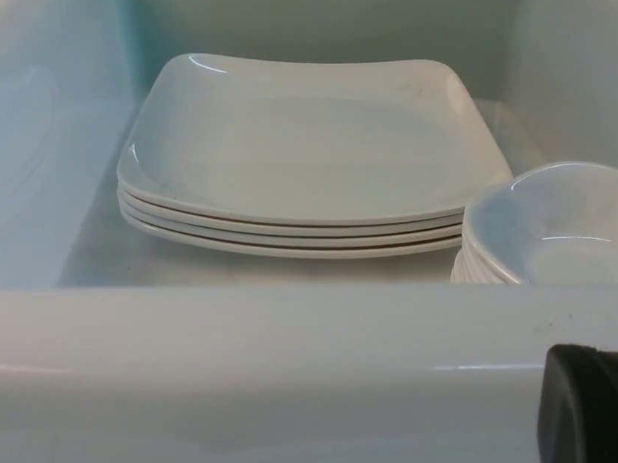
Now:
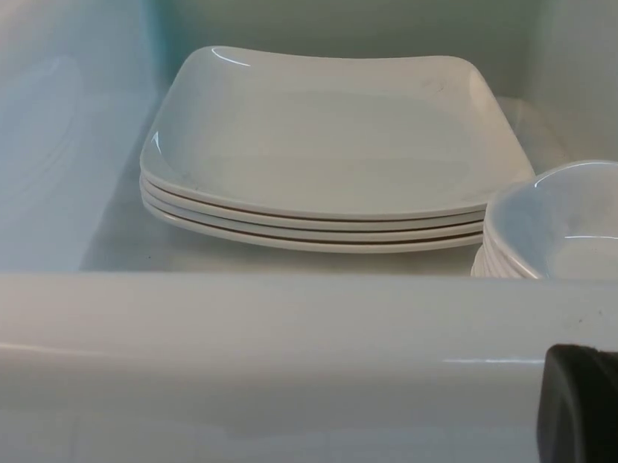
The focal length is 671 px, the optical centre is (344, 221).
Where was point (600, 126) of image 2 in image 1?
[577, 127]
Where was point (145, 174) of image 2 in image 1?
[123, 185]
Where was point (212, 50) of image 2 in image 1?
[190, 58]
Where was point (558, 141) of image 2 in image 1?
[537, 143]
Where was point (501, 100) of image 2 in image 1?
[479, 102]
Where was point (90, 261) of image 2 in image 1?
[69, 275]
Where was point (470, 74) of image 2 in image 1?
[448, 78]
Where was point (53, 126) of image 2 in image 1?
[28, 138]
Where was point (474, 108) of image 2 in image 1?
[452, 111]
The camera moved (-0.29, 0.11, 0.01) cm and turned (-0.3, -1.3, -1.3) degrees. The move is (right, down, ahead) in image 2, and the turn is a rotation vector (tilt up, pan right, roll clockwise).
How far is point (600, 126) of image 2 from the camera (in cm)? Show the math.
In image 1: (577, 127)
Lens distortion: small
Without the rotation = (577, 127) rotated by (0.3, 1.3, 1.3) degrees = (597, 128)
Disparity in x = 597 - 600 = -3 px, too small to triangulate
Depth by eye: about 47.6 cm
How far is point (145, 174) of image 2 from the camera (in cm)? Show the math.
In image 1: (123, 185)
Lens distortion: small
Without the rotation = (123, 185) rotated by (0.3, 1.3, 1.3) degrees = (141, 177)
Disparity in x = 141 - 145 = -4 px, too small to triangulate
Depth by eye: about 36.8 cm
